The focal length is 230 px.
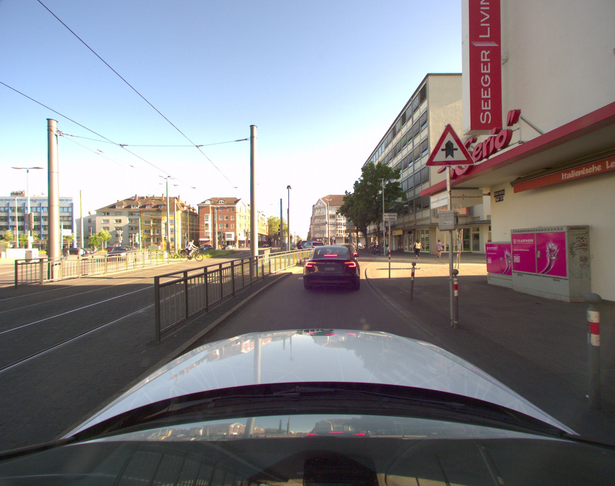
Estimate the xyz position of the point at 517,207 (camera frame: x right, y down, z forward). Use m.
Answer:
(6.21, -1.00, 6.95)

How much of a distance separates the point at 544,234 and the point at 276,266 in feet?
29.1

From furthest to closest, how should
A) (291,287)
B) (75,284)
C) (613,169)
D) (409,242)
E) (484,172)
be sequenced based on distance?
(409,242)
(75,284)
(291,287)
(484,172)
(613,169)

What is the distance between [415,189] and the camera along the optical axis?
95.4ft

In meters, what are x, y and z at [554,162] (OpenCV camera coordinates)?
(5.88, -1.90, 5.57)

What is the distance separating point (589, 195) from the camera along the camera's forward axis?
5.16 meters

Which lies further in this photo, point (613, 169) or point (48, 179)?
point (48, 179)

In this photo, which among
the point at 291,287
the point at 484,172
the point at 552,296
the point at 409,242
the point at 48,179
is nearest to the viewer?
the point at 552,296

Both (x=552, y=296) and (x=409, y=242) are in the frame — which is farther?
(x=409, y=242)

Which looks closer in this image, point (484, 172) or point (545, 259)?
point (545, 259)

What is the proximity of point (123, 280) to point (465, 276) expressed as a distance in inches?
554

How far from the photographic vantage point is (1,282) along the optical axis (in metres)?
9.65

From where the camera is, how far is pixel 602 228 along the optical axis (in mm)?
4954

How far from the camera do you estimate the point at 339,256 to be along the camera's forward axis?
6.97 meters

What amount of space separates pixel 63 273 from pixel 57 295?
3.59 meters

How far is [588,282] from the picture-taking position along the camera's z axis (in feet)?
17.2

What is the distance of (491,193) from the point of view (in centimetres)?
790

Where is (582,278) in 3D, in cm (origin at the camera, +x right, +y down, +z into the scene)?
(614, 83, 523)

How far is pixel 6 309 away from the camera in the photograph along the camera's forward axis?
17.5 ft

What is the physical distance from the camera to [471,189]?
26.6 feet

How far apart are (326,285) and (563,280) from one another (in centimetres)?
560

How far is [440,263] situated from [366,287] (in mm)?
10782

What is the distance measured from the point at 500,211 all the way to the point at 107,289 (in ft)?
42.8
